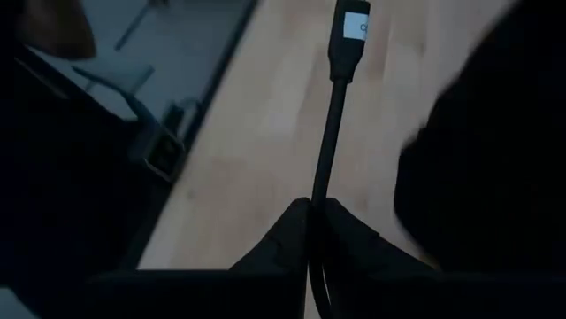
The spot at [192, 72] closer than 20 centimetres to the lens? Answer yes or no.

No

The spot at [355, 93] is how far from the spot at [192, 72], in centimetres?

About 22.9 centimetres

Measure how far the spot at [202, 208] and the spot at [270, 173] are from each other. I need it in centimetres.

About 7.5 centimetres

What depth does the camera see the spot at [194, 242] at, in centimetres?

About 26.7 centimetres

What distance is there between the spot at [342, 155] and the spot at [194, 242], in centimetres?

About 16.1 centimetres

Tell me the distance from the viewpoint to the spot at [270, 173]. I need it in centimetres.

About 28.3 centimetres

